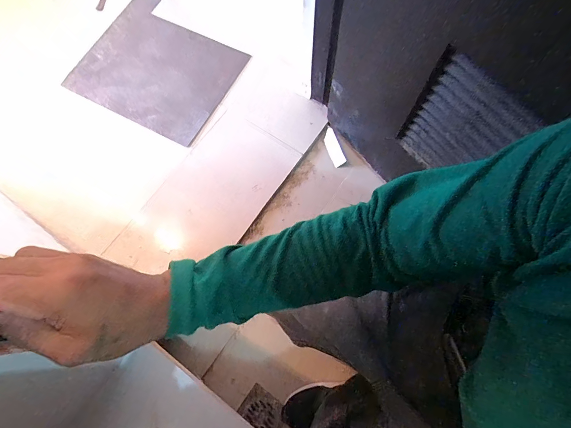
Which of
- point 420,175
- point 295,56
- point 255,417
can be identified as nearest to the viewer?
point 420,175

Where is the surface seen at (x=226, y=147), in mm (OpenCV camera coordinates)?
(-175, -197, 920)

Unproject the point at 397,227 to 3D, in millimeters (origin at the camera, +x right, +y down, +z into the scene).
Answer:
(110, 14, 307)

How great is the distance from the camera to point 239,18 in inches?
40.44

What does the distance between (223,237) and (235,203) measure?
0.333ft

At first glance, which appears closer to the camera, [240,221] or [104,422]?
[104,422]

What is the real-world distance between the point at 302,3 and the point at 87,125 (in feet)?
2.41

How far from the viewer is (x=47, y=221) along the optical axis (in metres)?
0.87

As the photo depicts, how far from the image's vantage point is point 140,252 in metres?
0.80

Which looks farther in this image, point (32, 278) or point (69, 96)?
point (69, 96)

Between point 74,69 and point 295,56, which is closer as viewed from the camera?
point 295,56

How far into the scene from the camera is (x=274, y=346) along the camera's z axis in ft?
2.45

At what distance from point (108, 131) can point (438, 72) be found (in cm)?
92.1

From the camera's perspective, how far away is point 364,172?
860mm

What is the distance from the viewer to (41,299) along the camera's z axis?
21.5cm

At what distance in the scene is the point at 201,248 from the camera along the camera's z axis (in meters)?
0.82

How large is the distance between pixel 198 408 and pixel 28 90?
108.6cm

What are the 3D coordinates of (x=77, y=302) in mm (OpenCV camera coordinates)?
(-150, 64, 226)

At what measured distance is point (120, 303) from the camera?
0.25 meters

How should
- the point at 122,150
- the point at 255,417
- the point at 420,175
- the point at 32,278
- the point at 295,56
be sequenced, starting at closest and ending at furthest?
the point at 32,278, the point at 420,175, the point at 255,417, the point at 295,56, the point at 122,150

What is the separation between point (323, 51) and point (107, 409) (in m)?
0.85

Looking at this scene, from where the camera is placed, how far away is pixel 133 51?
1.04 metres

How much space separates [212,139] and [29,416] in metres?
0.72
